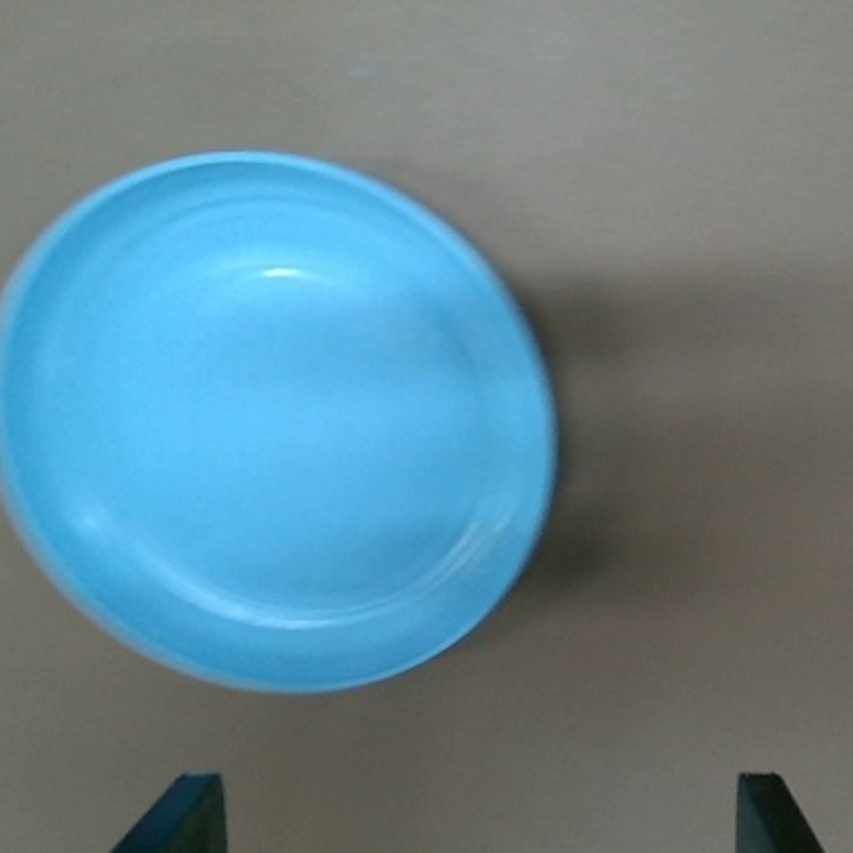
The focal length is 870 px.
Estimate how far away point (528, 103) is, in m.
0.293
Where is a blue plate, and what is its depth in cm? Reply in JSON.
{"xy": [271, 420], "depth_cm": 31.8}
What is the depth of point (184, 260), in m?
0.298
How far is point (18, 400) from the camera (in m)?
0.304
